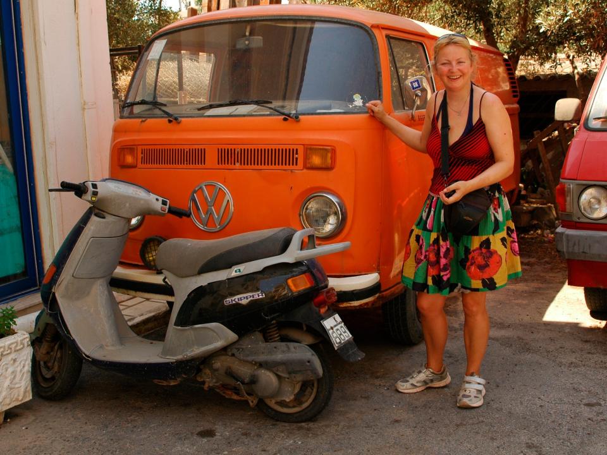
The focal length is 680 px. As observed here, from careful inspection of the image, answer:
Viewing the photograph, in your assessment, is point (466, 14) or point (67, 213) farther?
point (466, 14)

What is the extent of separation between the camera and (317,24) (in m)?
4.21

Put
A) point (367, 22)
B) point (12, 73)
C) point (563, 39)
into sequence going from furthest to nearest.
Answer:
point (563, 39) → point (12, 73) → point (367, 22)

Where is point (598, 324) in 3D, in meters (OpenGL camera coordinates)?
(2.28, -0.75, -5.24)

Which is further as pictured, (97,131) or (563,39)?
(563,39)

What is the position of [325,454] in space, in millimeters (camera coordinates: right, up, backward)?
(111, -1118, -3350)

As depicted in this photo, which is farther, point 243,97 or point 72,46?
point 72,46

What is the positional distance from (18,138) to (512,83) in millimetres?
4995

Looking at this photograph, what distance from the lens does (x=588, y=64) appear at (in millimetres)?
8961

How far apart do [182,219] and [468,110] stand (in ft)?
6.03

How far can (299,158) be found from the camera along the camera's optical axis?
12.8 feet

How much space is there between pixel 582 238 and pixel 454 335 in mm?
1205

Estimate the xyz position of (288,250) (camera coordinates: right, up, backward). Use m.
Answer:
(-0.08, -0.12, -3.48)

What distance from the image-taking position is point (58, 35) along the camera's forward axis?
5414mm

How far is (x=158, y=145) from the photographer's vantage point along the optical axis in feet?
14.1

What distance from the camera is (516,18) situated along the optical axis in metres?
8.77

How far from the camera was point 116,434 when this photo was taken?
11.8 feet

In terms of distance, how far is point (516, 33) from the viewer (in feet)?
29.0

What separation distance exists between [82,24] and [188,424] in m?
3.60

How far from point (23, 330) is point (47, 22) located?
2.38 metres

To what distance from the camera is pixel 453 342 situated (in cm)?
493

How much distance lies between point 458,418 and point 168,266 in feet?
5.85

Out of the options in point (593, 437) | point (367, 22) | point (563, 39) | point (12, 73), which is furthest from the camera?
point (563, 39)
